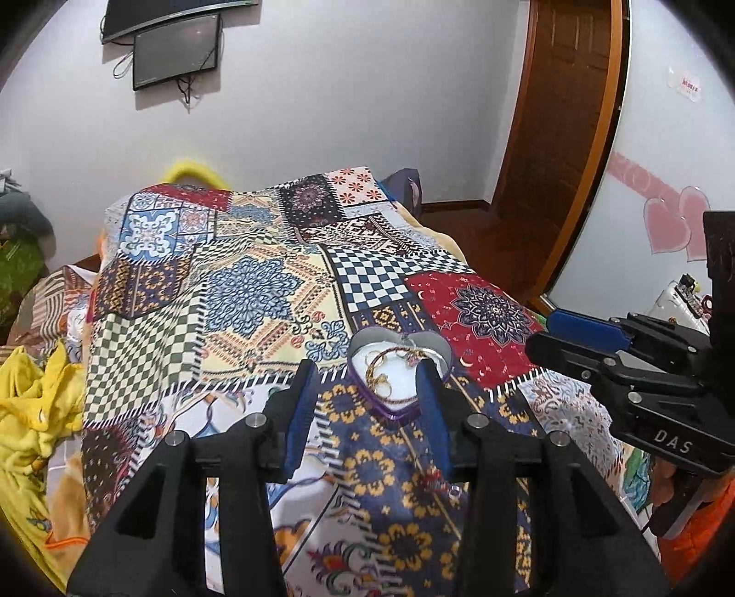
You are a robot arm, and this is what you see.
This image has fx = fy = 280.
Prompt: Length of the straight line joining pixel [449, 72] and pixel [438, 315]?
(a) 167.5 cm
(b) 111.0 cm
Response: a

Prompt: Judge whether pixel [593, 313] lies more than 40 cm away from the camera.
(a) No
(b) Yes
Response: b

Prompt: How big is the depth gap between pixel [395, 258] and pixel [430, 482]?
(a) 25.0 cm
(b) 44.8 cm
(c) 80.4 cm
Response: a

Prompt: Compare pixel [449, 72] with pixel [192, 301]: which one is closer to the camera?
(a) pixel [192, 301]
(b) pixel [449, 72]
Response: a

Prompt: At what distance from the camera does pixel [151, 148] appear?
(a) 87.2 cm
(b) 183.9 cm
Response: a

Prompt: What's the distance between pixel [151, 148] and pixel [593, 313]?
(a) 437.4 cm
(b) 211.3 cm
Response: b

Prompt: What's the distance from my viewpoint to pixel [438, 315]?
(a) 49.4 cm
(b) 23.2 cm
(c) 33.9 cm
(d) 72.0 cm
Response: c

